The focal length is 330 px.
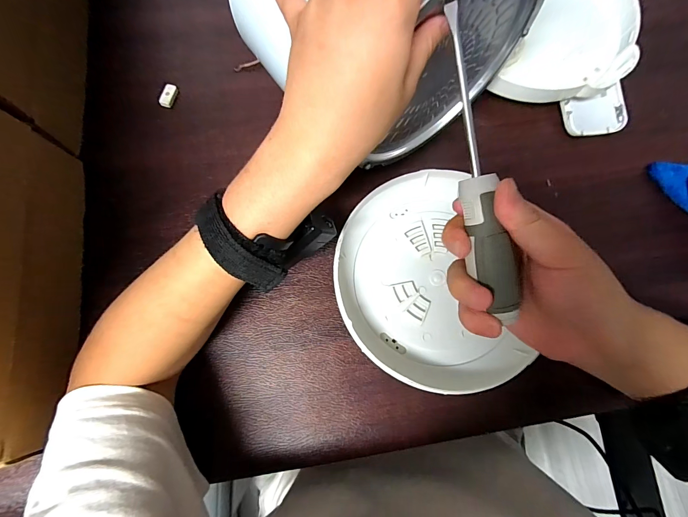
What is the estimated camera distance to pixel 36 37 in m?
0.317

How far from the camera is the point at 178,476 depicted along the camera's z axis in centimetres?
22.3

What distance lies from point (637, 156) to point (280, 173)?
1.399ft

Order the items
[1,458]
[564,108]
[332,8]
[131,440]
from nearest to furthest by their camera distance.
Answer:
[332,8] → [131,440] → [1,458] → [564,108]

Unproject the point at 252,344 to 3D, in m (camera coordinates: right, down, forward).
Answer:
(-0.087, 0.081, 0.316)

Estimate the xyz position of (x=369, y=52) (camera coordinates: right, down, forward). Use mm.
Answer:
(13, -104, 169)

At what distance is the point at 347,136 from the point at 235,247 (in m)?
0.090

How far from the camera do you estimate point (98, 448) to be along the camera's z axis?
197mm

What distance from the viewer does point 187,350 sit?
0.241 m

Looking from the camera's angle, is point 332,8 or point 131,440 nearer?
point 332,8

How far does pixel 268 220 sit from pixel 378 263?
0.530 ft

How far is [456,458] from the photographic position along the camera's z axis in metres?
0.350

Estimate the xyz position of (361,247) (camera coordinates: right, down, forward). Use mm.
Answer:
(17, -11, 337)

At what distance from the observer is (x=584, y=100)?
0.381 metres

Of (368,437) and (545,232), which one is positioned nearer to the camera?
(545,232)

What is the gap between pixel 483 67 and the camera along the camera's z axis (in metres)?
0.306

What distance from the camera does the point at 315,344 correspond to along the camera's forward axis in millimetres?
319

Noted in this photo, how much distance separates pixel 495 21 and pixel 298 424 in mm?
368

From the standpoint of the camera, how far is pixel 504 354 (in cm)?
30.0

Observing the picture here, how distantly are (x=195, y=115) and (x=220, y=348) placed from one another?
10.40 inches

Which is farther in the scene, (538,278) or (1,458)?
(1,458)

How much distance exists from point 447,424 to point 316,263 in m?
0.195

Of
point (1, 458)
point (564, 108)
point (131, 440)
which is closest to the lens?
point (131, 440)
